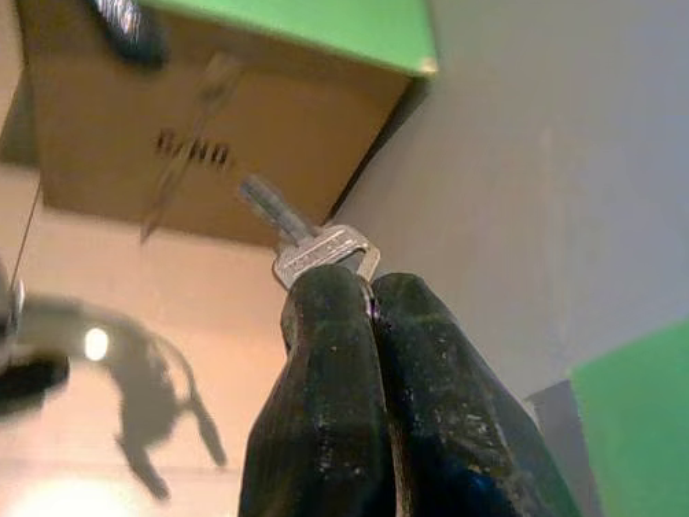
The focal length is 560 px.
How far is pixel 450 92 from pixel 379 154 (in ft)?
0.687

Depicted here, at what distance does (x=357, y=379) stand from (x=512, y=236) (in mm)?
450

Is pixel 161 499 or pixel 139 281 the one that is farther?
pixel 139 281

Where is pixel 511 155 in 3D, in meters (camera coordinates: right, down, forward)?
(0.154, -0.095, 0.514)

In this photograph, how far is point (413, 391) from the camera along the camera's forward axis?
2.62 inches

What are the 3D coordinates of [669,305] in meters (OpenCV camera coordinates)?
(0.187, 0.027, 0.320)

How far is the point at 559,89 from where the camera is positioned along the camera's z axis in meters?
0.462

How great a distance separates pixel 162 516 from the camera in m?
0.751

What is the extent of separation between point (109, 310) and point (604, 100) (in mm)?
746

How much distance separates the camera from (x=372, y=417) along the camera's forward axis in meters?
0.061

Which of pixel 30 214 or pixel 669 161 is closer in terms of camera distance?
pixel 669 161

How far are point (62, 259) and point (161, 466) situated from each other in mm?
366

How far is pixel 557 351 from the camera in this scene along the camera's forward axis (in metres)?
0.403

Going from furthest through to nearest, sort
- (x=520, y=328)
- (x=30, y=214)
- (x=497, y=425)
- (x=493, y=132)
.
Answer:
(x=30, y=214) > (x=493, y=132) > (x=520, y=328) > (x=497, y=425)

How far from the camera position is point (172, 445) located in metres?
0.797

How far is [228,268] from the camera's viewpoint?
37.71 inches

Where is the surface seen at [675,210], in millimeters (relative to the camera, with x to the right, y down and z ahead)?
(196, -28, 330)

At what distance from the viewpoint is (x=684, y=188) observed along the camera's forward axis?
0.327m

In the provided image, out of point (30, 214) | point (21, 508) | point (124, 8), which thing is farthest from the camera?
point (30, 214)

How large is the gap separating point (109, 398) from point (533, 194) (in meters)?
0.658

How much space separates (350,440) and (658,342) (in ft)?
1.030

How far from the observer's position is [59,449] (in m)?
0.744
